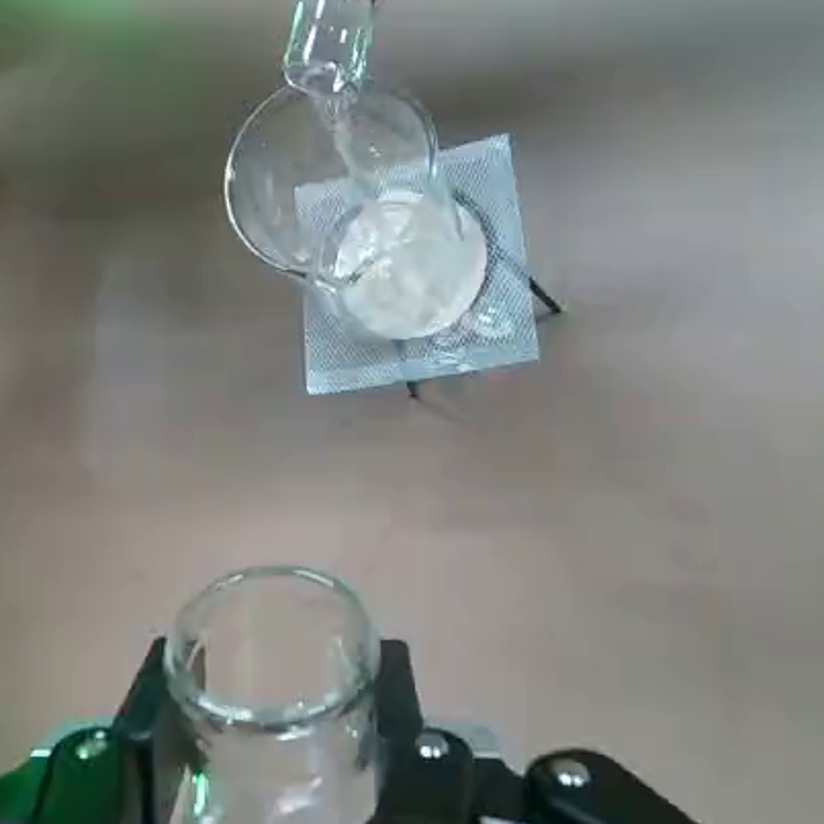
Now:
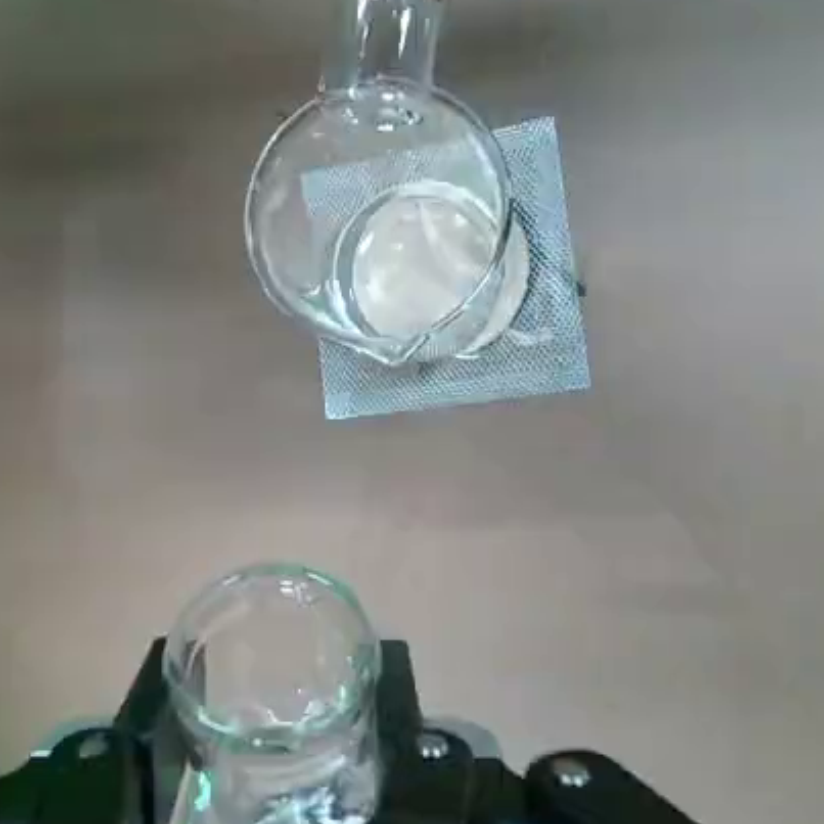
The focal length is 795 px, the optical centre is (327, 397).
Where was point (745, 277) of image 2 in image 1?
[707, 294]
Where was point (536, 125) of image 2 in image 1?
[492, 141]
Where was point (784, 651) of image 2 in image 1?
[762, 651]
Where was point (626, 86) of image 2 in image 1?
[595, 134]
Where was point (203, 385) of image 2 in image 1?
[217, 403]
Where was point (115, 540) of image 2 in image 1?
[129, 548]
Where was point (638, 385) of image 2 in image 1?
[612, 395]
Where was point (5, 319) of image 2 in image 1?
[47, 349]
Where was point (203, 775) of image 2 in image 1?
moved
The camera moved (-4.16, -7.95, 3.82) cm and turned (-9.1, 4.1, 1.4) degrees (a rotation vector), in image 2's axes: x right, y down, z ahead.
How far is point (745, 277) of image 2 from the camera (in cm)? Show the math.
Match in image 1: (707, 294)
Lens distortion: small
Corrected for the turn = (707, 294) rotated by (9.1, -4.1, -1.4) degrees = (647, 158)
Parallax in y = 158 - 277 = -119 px
Pixels from centre = 158 - 397 = -239 px
Depth = (focal length · move down - pixels from centre · move ahead) / parallax = (795 · (-7.95) - (-239) · 3.82) / (-119) = (-6320.25 - (-912.98)) / (-119) = -5407.27 / (-119) = 45.4 cm
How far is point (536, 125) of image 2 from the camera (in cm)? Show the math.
Match in image 1: (492, 141)
Lens distortion: small
Corrected for the turn = (492, 141) rotated by (9.1, -4.1, -1.4) degrees = (434, -7)
Parallax in y = -7 - 125 = -132 px
Pixels from centre = -7 - 397 = -404 px
Depth = (focal length · move down - pixels from centre · move ahead) / parallax = (795 · (-7.95) - (-404) · 3.82) / (-132) = (-6320.25 - (-1543.28)) / (-132) = -4776.97 / (-132) = 36.2 cm
